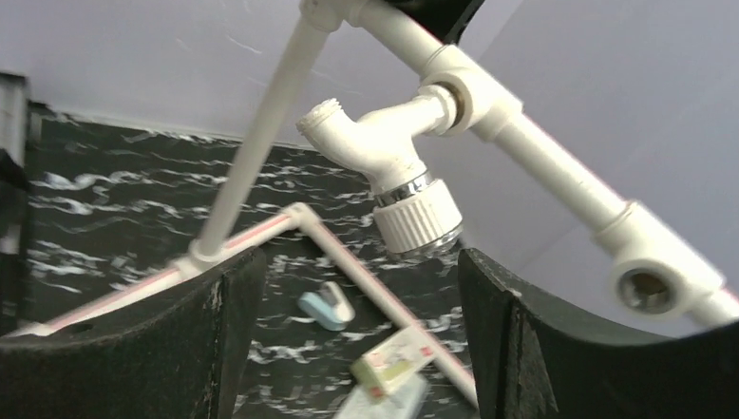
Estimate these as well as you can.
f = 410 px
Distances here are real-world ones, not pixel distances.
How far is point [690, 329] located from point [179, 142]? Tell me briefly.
80.0cm
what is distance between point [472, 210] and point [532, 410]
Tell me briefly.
About 81.4cm apart.
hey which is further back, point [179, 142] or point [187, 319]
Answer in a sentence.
That would be point [179, 142].
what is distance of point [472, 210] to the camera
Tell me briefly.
87.0cm or so.
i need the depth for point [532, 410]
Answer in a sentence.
I'd estimate 7.9cm.
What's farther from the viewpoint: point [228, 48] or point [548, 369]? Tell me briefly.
Probably point [228, 48].
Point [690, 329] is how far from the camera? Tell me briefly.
Depth: 56.4cm.
